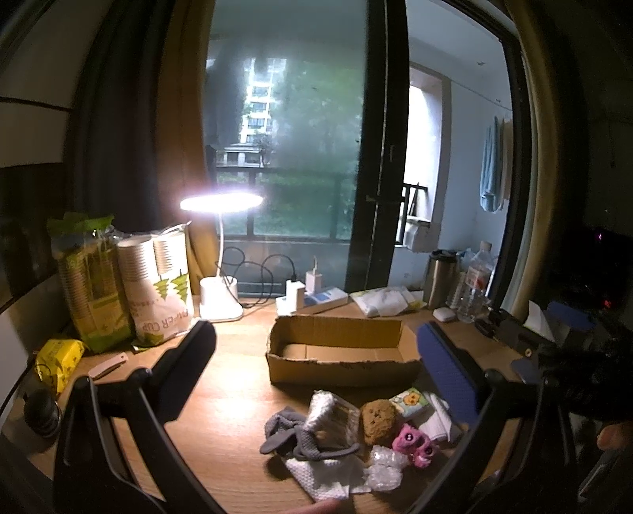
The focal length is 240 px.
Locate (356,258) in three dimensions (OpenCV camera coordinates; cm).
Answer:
(14.1, 1.1, 80.1)

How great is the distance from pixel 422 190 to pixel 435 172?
273 millimetres

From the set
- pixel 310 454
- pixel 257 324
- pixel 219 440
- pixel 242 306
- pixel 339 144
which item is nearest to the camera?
pixel 310 454

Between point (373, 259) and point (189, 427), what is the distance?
0.690 meters

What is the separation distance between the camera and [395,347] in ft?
1.551

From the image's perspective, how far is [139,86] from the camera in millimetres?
325

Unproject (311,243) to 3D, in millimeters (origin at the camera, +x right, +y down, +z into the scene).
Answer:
(-8, -38, 768)

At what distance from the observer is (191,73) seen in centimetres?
36.6

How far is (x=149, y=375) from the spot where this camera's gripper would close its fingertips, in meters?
0.089

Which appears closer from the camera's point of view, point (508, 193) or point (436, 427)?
point (436, 427)

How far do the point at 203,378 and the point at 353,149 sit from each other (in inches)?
28.07

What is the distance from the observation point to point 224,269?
1.946ft

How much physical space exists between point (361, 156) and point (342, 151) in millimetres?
64

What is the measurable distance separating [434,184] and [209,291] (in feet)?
7.749

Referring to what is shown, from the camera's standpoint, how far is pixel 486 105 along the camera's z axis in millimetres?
1868

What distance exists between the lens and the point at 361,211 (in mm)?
751

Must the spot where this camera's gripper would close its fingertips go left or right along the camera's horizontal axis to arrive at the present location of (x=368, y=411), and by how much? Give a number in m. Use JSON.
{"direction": "right", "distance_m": 0.077}

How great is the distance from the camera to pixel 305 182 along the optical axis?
2.292ft

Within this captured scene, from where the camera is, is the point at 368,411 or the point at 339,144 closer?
the point at 368,411

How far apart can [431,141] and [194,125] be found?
8.060ft

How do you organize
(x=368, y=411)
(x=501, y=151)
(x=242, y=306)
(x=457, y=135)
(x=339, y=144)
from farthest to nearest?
(x=457, y=135) → (x=501, y=151) → (x=339, y=144) → (x=242, y=306) → (x=368, y=411)

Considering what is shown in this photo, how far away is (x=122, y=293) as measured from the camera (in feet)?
1.139

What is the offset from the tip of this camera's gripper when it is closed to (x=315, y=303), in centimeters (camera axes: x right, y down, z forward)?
(0.4, 8.7, 47.4)

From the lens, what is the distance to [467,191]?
2.212 m

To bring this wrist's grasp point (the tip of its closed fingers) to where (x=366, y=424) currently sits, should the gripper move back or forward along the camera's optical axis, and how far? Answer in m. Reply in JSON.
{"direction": "forward", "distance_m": 0.141}

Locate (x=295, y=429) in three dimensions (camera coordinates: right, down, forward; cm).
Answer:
(-2.4, 22.4, 25.3)

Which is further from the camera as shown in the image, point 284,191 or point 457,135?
point 457,135
